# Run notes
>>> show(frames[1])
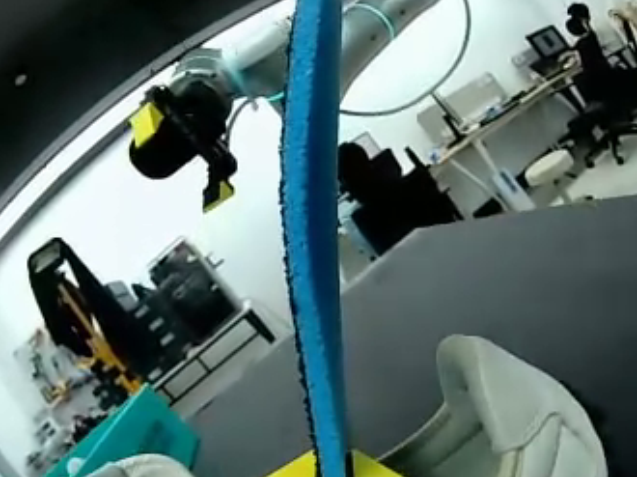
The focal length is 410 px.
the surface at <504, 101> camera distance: 3.4 m.
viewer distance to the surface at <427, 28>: 3.5 m.
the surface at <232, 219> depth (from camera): 3.1 m.
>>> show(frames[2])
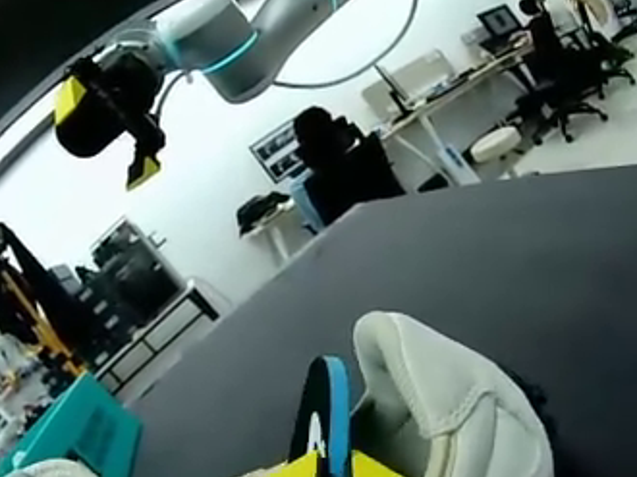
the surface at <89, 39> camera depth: 2.5 m.
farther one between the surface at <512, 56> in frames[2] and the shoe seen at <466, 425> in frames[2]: The surface at <512, 56> in frames[2].
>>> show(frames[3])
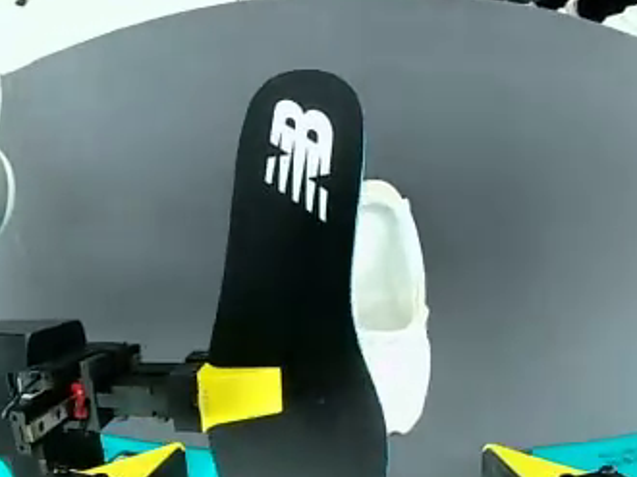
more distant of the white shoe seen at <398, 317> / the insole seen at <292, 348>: The white shoe.
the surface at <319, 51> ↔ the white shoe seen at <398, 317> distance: 0.4 m.
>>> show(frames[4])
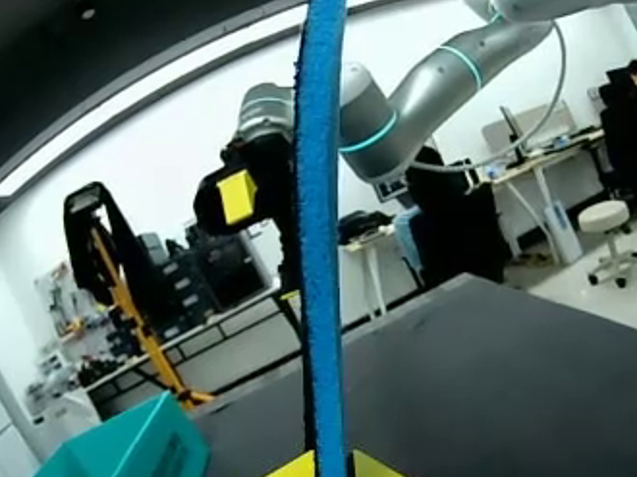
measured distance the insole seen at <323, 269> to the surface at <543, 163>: 3.2 m.
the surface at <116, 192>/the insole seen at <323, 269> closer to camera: The insole seen at <323, 269>.
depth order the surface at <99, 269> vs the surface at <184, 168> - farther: The surface at <184, 168>.
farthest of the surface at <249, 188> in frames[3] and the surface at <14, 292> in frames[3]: The surface at <14, 292> in frames[3].
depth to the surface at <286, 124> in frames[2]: 3.2 m.
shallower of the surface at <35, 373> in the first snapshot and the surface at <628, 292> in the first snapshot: The surface at <628, 292> in the first snapshot.
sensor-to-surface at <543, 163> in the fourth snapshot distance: 2.7 m.
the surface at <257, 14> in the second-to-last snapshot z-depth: 0.5 m.
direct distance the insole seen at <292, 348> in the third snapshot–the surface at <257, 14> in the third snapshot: 0.5 m.
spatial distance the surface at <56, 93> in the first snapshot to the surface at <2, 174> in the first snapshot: 0.8 m.
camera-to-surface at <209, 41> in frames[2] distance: 0.5 m.
